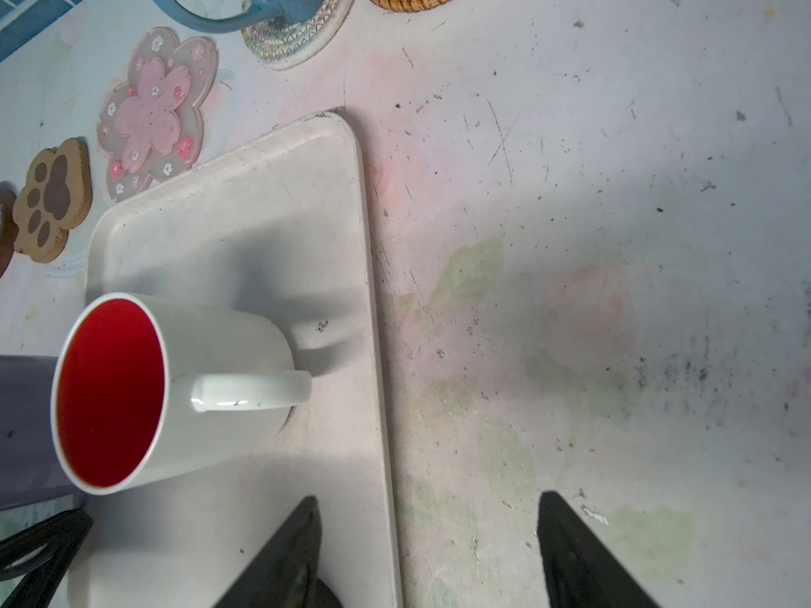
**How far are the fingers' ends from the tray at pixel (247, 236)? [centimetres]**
~23 centimetres.

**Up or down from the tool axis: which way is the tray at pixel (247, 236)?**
Up.

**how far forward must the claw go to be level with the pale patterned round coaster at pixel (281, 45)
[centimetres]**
~25 centimetres.

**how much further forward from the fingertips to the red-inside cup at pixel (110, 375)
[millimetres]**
~92 millimetres.

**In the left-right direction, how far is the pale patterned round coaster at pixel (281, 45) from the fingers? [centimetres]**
10 centimetres to the left.

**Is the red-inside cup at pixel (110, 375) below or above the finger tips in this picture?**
Above.

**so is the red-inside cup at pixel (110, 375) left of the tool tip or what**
Yes.

